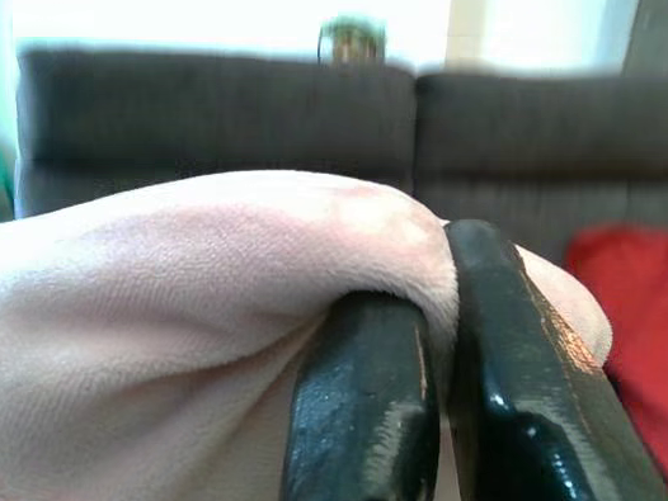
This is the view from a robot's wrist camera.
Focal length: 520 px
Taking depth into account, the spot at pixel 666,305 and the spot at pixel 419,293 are 92.2 cm apart.
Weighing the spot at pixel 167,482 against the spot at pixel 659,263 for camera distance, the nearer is the spot at pixel 167,482.
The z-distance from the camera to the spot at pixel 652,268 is 87.4 cm.
